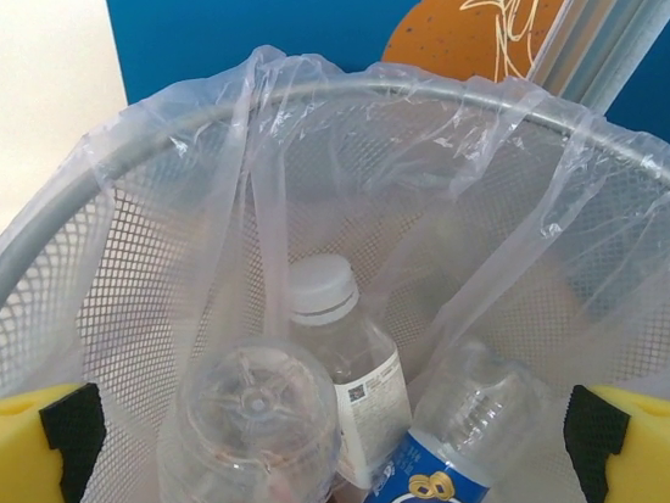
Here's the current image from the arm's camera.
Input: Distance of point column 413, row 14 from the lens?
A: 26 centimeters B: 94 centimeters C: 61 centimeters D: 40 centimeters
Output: A
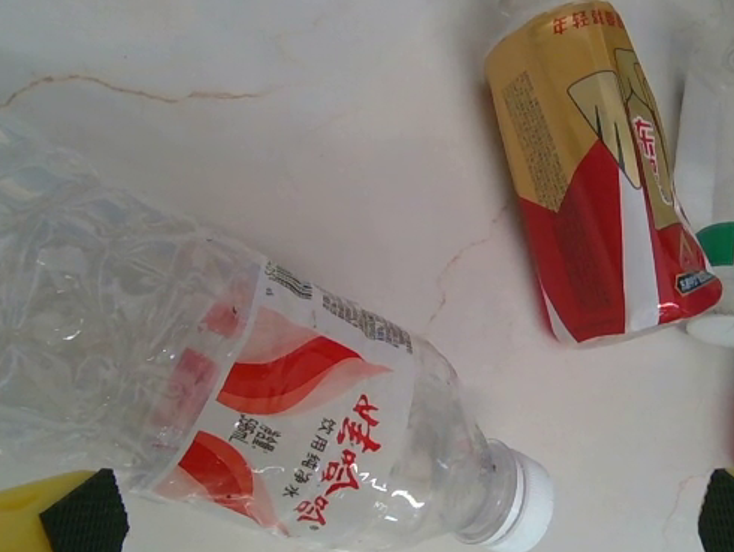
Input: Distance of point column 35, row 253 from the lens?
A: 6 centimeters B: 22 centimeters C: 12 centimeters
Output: C
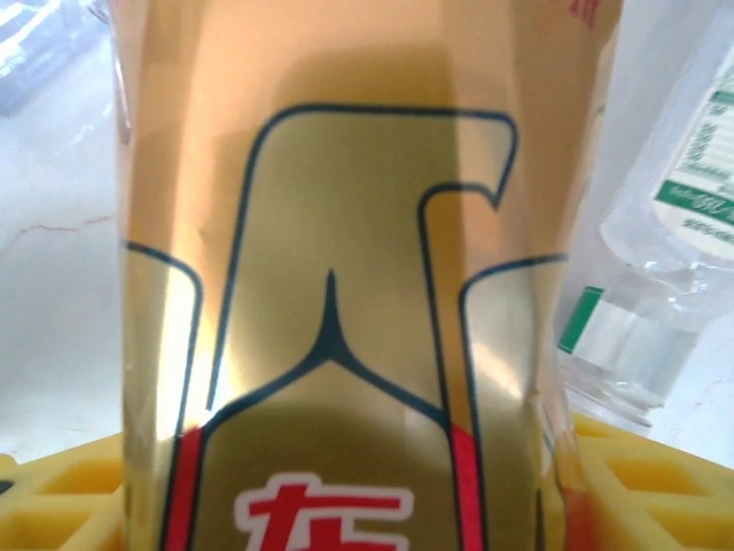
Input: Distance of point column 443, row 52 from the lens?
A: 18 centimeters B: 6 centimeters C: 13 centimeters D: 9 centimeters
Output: B
